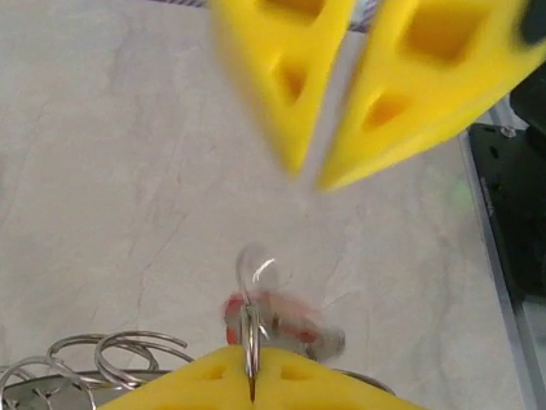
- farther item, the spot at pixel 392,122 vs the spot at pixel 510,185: the spot at pixel 510,185
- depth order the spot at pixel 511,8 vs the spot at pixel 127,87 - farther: the spot at pixel 127,87
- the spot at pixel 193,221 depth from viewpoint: 38 cm
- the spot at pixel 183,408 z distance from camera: 7 cm
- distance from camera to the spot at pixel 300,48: 8 cm
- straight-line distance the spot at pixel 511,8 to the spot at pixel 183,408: 7 cm
